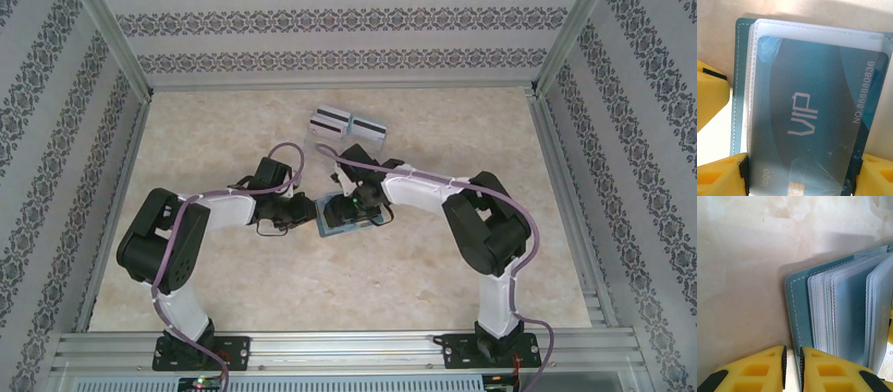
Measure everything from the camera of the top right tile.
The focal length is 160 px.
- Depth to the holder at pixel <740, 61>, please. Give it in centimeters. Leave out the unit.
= 10.1
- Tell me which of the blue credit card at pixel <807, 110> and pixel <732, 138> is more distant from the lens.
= pixel <732, 138>
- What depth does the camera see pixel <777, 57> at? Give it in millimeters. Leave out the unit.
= 68
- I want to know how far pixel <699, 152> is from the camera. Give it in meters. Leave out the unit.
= 0.147
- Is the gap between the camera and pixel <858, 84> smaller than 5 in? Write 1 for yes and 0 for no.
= 1
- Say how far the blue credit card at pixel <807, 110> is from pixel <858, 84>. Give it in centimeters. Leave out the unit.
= 2.4
